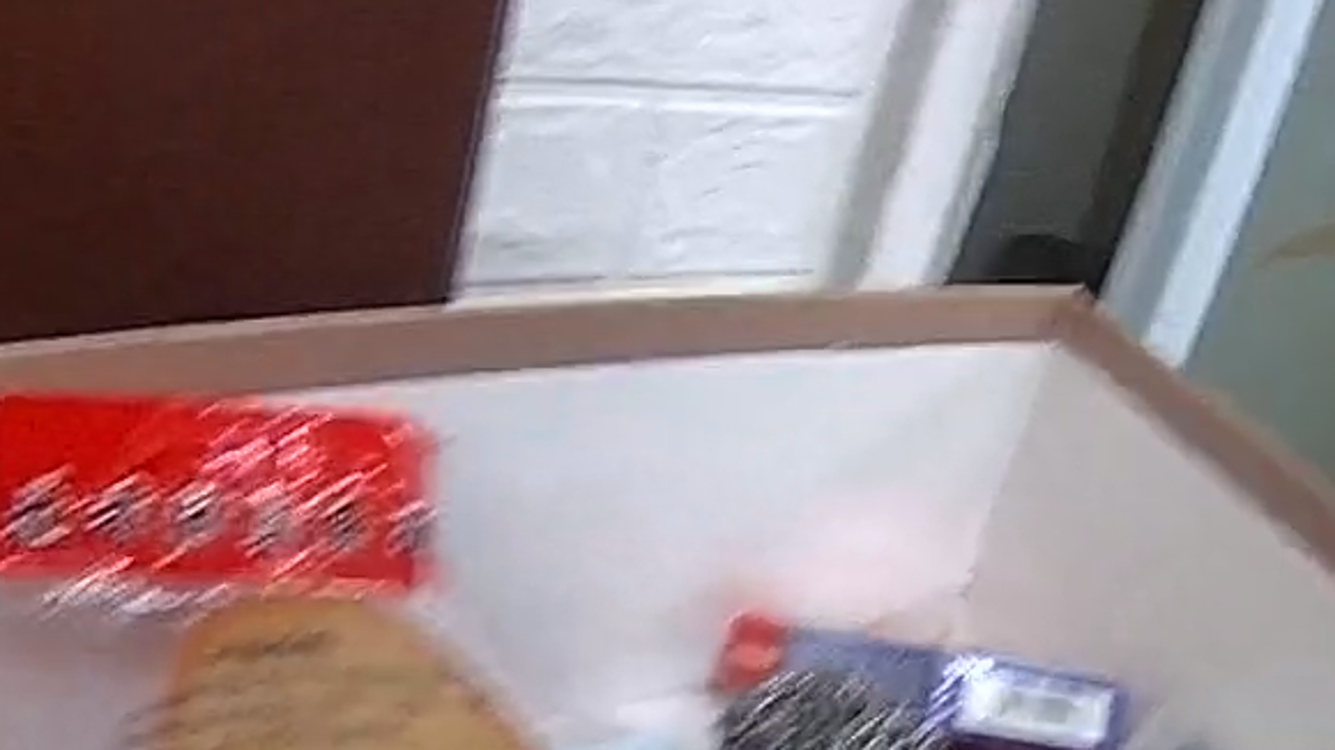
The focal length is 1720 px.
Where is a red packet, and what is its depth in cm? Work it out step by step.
Location: (120, 493)
Endpoints: (195, 592), (200, 399)
Apparent span = sqrt((200 - 195)**2 + (592 - 399)**2) = 193 px
True span ~ 3.6 cm
Depth = focal length * true span / apparent span = 1720 * 3.6 / 193 = 32.1 cm
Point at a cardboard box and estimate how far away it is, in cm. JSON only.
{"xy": [965, 463], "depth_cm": 42.7}
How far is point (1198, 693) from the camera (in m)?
0.385
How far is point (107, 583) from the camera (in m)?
0.307
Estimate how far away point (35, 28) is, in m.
0.410
